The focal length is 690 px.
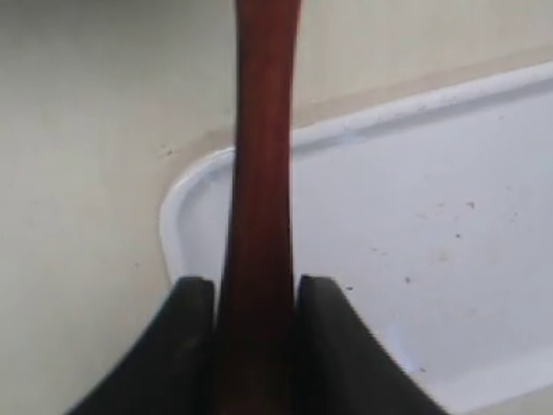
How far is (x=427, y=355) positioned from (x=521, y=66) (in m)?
0.153

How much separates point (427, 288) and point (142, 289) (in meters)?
0.130

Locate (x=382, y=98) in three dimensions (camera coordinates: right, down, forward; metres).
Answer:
(0.040, -0.041, 0.259)

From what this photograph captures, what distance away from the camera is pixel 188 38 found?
0.224m

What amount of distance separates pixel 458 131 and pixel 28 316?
183mm

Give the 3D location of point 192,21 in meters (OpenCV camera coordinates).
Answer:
(-0.028, -0.061, 0.221)

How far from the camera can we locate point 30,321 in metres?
0.273

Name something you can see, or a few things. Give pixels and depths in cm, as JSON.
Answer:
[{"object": "tray", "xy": [515, 244], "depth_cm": 32.1}, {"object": "spoon handle", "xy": [261, 115], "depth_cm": 9.5}]

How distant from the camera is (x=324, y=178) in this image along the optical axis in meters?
0.270

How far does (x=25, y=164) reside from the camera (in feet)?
0.769

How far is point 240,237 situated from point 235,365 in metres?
0.019

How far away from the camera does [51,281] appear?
0.265 m

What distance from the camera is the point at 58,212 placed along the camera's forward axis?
0.815ft

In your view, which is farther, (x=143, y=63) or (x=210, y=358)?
(x=143, y=63)

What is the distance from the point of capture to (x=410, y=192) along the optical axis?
0.938 ft

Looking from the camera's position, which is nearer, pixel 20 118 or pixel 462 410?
pixel 20 118

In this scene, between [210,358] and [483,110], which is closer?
[210,358]

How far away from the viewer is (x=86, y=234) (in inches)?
10.14
